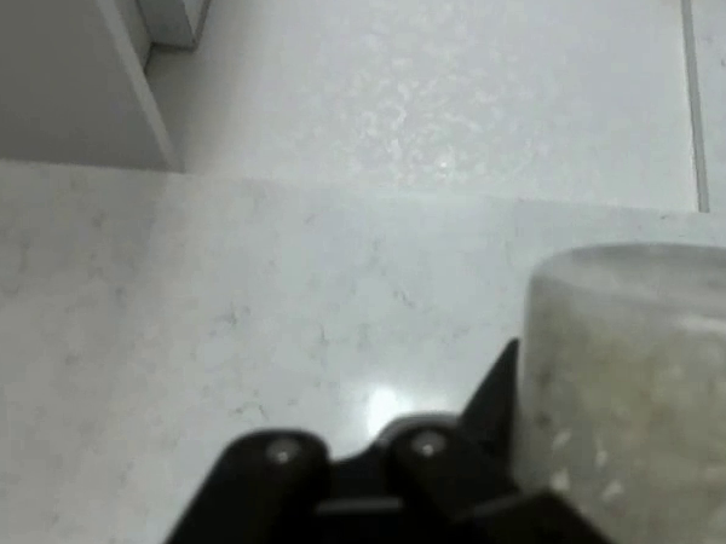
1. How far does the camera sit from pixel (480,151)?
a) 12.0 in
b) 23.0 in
b
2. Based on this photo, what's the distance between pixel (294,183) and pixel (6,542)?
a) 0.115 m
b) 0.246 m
b
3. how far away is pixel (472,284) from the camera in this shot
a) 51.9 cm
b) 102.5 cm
a
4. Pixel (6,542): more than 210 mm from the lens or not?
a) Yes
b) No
a
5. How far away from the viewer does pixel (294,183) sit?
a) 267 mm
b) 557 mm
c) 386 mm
b
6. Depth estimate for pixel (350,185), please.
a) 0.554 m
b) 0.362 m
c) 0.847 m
a
